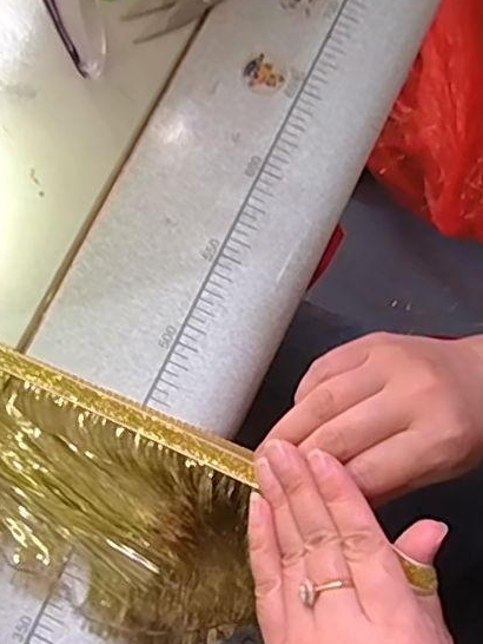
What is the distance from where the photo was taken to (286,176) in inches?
13.98

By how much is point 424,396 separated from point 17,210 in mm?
224

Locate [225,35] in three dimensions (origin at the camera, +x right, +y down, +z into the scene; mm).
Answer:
(-9, -156, 367)

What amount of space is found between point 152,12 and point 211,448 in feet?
0.783

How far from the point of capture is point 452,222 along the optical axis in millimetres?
854

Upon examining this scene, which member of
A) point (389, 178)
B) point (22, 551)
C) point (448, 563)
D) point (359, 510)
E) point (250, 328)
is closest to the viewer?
point (359, 510)

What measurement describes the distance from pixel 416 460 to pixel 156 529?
0.124 meters

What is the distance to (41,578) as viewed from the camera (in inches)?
12.17

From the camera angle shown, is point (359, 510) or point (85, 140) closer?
point (359, 510)

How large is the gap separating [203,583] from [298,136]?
9.45 inches

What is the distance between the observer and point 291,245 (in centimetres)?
35.1

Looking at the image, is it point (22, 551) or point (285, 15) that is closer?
point (22, 551)

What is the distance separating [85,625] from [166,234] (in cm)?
19.3

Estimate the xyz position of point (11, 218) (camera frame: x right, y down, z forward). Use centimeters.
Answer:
(-12.0, -5.4, 34.8)

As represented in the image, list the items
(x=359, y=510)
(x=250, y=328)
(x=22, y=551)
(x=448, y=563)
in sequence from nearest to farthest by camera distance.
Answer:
(x=359, y=510), (x=22, y=551), (x=250, y=328), (x=448, y=563)

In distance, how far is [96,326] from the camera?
1.105ft

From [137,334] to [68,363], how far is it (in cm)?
3.7

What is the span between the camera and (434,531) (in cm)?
27.3

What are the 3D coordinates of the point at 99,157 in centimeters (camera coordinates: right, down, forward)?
(-7.6, -8.7, 35.5)

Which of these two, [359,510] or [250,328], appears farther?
[250,328]

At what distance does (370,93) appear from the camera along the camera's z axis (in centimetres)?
37.0

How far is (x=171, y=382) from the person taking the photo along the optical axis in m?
0.334

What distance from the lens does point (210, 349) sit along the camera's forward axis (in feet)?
1.104
